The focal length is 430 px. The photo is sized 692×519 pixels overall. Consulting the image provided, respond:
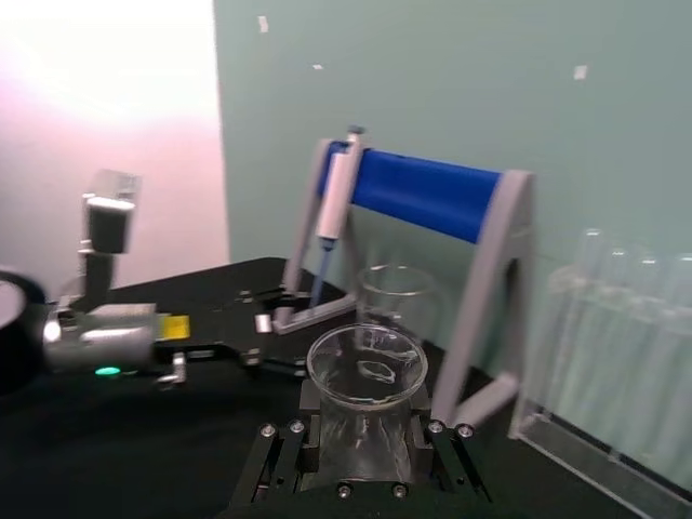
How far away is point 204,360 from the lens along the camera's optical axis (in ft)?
1.215

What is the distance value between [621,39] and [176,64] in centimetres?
84.9

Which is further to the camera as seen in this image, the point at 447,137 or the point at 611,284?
the point at 447,137

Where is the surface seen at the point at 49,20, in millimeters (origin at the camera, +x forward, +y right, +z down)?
(772, -538, -439)

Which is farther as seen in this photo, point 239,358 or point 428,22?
point 428,22

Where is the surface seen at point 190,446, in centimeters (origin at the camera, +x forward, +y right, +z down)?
(41.3, -14.9, 18.2)

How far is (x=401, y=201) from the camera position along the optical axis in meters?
0.467

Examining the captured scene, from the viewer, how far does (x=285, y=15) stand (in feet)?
2.401

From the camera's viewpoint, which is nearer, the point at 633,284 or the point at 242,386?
the point at 633,284

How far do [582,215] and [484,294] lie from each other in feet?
0.446

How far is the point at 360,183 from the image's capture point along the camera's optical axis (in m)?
0.515

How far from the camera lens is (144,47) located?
870mm

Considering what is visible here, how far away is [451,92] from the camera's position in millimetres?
506

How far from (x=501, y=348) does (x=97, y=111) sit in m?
0.878

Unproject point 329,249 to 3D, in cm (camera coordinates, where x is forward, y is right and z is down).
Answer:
(52.7, -1.7, -1.3)

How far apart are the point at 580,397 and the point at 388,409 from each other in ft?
1.307

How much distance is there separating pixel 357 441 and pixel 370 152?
405 millimetres

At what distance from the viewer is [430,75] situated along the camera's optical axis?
0.524 metres

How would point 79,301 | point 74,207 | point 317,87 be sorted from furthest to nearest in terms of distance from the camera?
point 74,207 → point 317,87 → point 79,301

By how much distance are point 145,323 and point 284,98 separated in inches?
22.16

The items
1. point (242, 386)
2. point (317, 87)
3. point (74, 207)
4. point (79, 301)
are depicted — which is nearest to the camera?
point (79, 301)

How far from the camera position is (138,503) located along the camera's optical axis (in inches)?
13.91

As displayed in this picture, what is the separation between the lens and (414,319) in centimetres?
51.8
